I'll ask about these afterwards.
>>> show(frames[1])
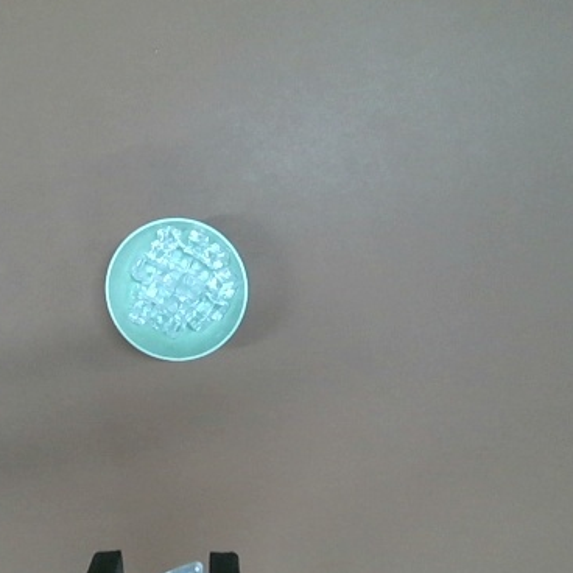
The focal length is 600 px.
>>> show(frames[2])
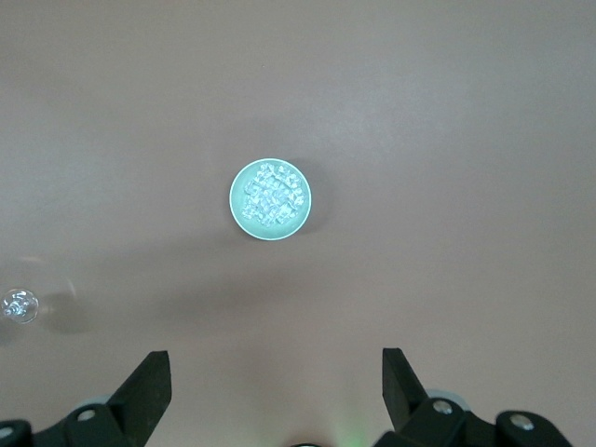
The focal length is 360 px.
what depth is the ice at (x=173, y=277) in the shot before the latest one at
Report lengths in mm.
587

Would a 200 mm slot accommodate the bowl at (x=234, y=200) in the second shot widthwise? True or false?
True.

